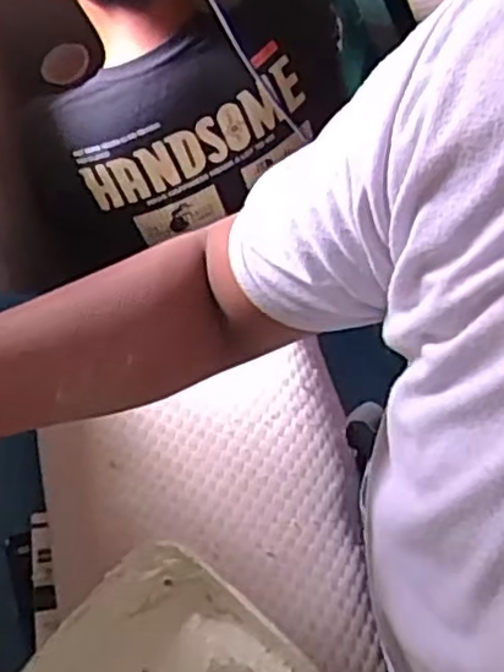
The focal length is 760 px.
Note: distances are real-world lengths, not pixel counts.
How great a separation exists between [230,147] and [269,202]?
0.58m

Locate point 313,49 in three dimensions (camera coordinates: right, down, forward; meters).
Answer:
(0.098, -0.454, 1.152)

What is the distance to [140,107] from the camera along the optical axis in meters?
0.90

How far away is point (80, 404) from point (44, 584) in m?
0.53

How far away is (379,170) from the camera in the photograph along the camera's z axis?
0.30 meters

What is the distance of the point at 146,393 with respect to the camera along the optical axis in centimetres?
45.9

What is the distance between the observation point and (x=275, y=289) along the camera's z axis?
40.6 centimetres

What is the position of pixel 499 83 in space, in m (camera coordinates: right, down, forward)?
(0.086, -0.088, 0.253)

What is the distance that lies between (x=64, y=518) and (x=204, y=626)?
1.125 ft

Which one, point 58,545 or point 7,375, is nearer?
point 7,375

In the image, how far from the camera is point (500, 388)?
28.0cm

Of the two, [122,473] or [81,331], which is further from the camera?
[122,473]

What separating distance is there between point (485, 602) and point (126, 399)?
0.22m

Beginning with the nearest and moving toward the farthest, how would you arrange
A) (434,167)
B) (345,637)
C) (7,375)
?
(434,167), (7,375), (345,637)

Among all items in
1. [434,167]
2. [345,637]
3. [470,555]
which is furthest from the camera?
[345,637]

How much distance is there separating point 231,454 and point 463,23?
21.04 inches

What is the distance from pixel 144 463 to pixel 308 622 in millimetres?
208

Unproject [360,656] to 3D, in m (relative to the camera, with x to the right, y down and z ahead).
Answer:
(0.092, 0.268, 0.682)

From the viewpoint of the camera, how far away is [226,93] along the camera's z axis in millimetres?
923

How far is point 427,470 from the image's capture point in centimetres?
34.2

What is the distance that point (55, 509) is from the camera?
0.89 m

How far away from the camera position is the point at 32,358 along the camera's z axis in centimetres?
39.6
